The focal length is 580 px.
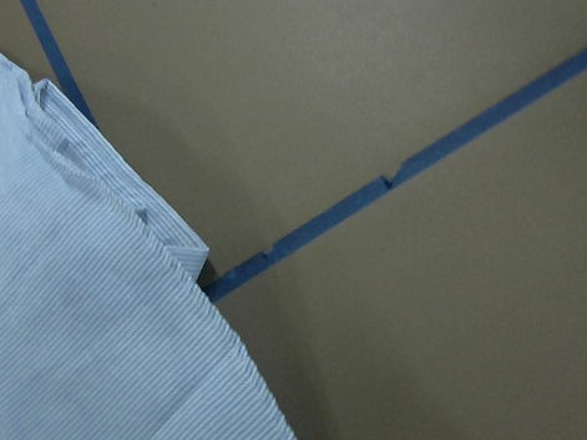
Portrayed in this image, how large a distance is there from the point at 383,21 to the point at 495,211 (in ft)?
0.41

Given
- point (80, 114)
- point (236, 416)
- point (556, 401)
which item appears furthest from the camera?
point (80, 114)

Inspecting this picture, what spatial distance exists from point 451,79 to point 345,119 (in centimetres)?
6.0

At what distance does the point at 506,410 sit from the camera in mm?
257

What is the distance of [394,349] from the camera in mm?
271

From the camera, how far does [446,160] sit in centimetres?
29.4

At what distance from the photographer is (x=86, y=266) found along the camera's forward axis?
290 mm

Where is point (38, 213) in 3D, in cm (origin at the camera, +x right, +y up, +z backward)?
(-13.7, 0.3, -30.6)

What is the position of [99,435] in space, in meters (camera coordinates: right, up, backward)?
(-0.095, -0.105, -0.285)

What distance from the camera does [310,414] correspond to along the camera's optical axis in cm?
27.3

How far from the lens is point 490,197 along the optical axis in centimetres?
28.4

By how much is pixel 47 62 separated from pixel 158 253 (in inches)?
6.88

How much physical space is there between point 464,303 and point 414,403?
5.1cm

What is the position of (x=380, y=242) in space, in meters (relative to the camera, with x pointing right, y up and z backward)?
(0.043, -0.011, -0.289)

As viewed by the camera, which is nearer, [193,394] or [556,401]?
[556,401]

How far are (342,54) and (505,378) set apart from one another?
18.8 centimetres

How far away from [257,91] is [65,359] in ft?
0.58

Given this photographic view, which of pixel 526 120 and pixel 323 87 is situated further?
pixel 323 87

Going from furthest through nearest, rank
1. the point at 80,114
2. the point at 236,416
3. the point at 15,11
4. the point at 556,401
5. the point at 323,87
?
the point at 15,11 → the point at 80,114 → the point at 323,87 → the point at 236,416 → the point at 556,401

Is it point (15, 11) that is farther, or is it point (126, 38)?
point (15, 11)

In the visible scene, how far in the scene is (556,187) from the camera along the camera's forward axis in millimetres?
279

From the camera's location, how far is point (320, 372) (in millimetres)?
276

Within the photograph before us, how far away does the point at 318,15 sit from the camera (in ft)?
1.10
